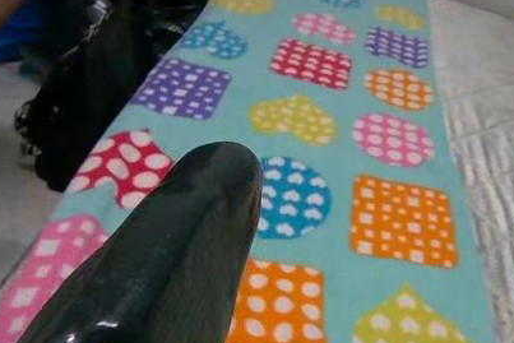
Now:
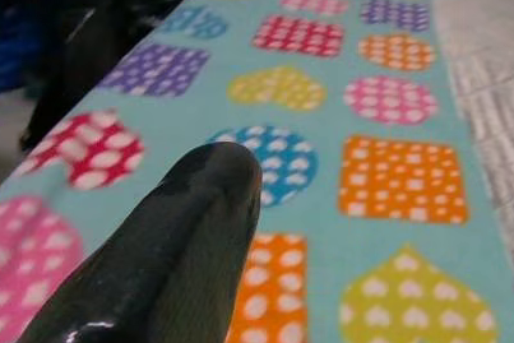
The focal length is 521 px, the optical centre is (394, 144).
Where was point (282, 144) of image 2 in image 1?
[300, 178]
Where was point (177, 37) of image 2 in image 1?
[201, 54]
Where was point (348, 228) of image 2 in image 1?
[358, 265]
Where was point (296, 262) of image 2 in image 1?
[315, 293]
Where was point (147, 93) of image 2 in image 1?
[177, 114]
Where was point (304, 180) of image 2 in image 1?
[319, 215]
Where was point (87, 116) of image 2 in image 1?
[126, 135]
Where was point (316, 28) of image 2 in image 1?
[327, 56]
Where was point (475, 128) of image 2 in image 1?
[465, 174]
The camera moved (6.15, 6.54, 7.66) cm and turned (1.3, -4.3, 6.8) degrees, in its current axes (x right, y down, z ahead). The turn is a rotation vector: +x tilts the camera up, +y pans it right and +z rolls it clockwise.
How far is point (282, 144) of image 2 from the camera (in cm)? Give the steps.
Same point in image 1: (300, 178)
Lens distortion: small
With the camera's turn undone = (300, 178) rotated by (-1.3, 4.3, -6.8) degrees = (345, 198)
Disparity in x = 345 − 282 = 63 px
Pixels from centre = 345 − 394 = -49 px
Depth = (focal length × move right − pixels from centre × move ahead) / disparity = (521 × 6.15 − (-49) × 7.66) / 63 = (3204.15 − (-375.34)) / 63 = 3579.49 / 63 = 56.8 cm
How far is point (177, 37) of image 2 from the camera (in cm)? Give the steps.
Same point in image 1: (201, 54)
Lens distortion: small
With the camera's turn undone = (201, 54) rotated by (-1.3, 4.3, -6.8) degrees = (237, 89)
Disparity in x = 237 − 177 = 60 px
Pixels from centre = 237 − 394 = -157 px
Depth = (focal length × move right − pixels from centre × move ahead) / disparity = (521 × 6.15 − (-157) × 7.66) / 60 = (3204.15 − (-1202.62)) / 60 = 4406.77 / 60 = 73.4 cm
